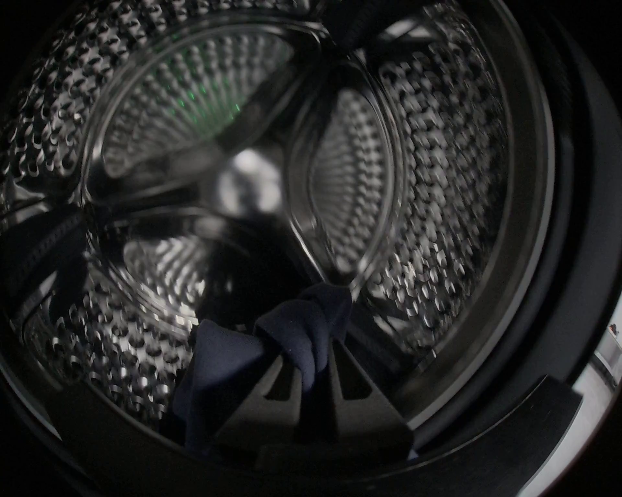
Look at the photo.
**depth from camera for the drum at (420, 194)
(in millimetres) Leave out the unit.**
225

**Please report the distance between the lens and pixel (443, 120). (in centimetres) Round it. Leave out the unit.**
15

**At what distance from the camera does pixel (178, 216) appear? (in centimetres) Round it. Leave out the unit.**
17

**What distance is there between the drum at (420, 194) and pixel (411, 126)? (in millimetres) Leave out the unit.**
107

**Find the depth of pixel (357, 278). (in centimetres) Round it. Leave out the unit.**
31

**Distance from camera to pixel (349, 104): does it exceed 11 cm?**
Yes.

